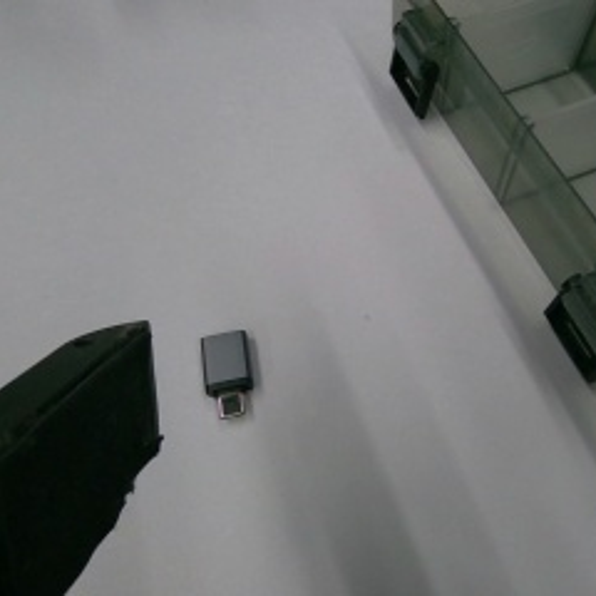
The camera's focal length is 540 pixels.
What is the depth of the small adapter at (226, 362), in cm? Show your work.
Actual span ~ 2.5 cm
Edge pixels: (224, 334), (231, 416)
Span in pixels = sqrt((231 - 224)**2 + (416 - 334)**2) = 82 px
Depth = focal length * actual span / span in pixels = 540 * 2.5 / 82 = 16.5 cm
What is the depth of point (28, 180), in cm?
20.8
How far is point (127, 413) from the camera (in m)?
0.080
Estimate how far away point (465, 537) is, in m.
0.151
